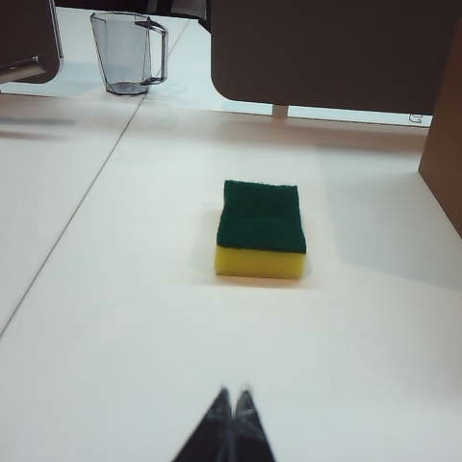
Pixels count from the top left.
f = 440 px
**Can you confirm the jaws are lined up with the sponge at (261,238) to within 50 millimeters?
1: No 2: Yes**
1

**How far forward must the end effector still travel before its fingertips come level with the sponge at (261,238)?
1: 146 millimeters 2: 229 millimeters**
2

